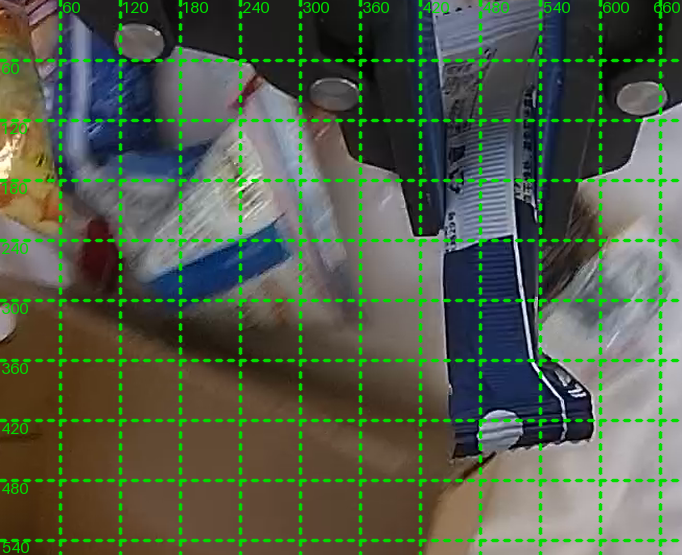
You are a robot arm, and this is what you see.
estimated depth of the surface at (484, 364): 114 millimetres
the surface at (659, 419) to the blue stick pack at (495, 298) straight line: 152 millimetres
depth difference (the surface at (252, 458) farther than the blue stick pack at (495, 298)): 197 millimetres
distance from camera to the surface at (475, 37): 121 millimetres
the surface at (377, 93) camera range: 86 millimetres
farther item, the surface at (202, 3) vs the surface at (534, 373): the surface at (534, 373)
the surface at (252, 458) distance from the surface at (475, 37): 244 millimetres
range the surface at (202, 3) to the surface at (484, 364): 77 millimetres
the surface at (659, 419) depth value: 222 millimetres
